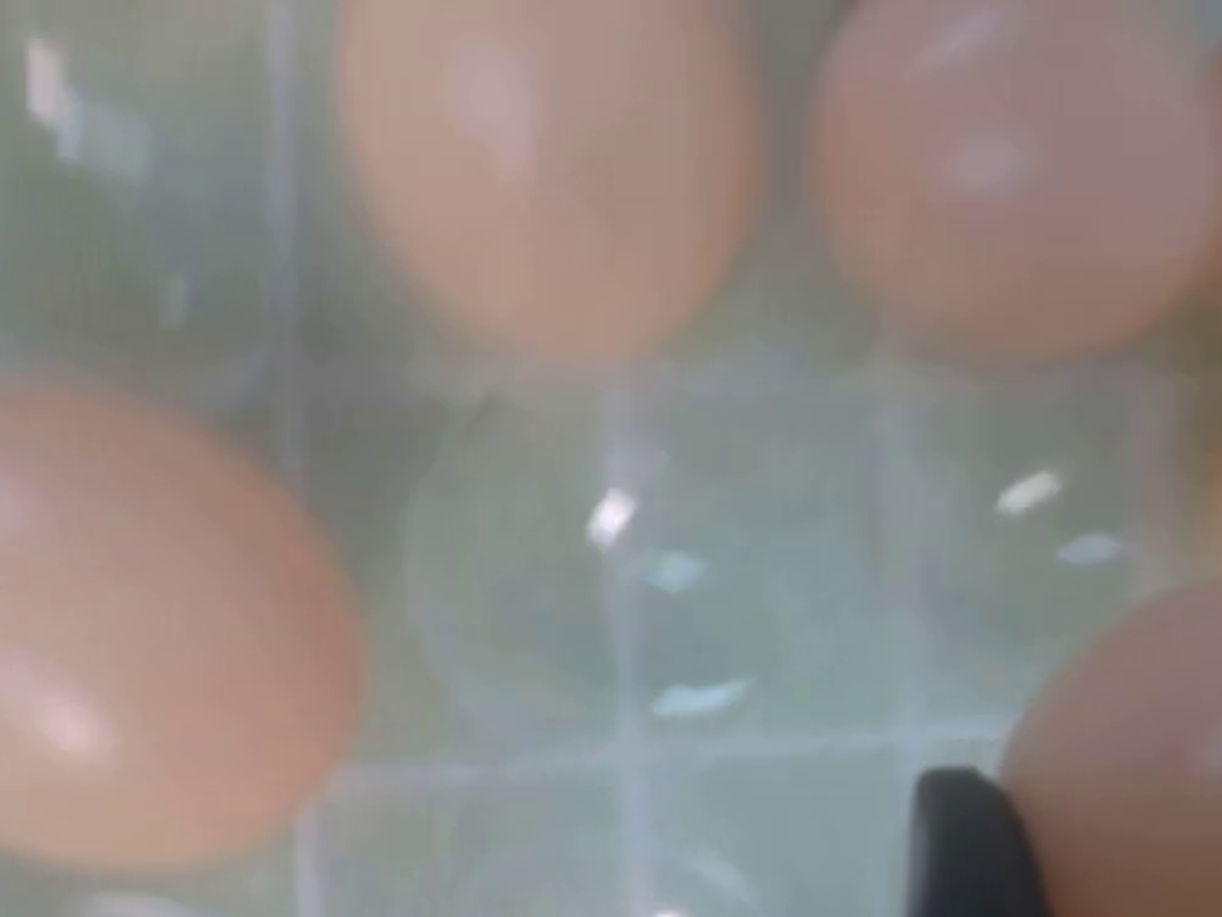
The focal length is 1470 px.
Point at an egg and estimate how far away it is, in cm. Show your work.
Position in the image: (159, 659)
Opposite edges: (157, 408), (157, 869)
Size in pixels = 869 - 408 = 461 px
Actual size ≈ 4.7 cm
Distance from the camera = focal length * actual size / size in pixels = 1470 * 4.7 / 461 = 15.0 cm
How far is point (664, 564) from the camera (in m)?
0.20
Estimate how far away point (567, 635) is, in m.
0.19
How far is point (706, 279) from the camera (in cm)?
17.7
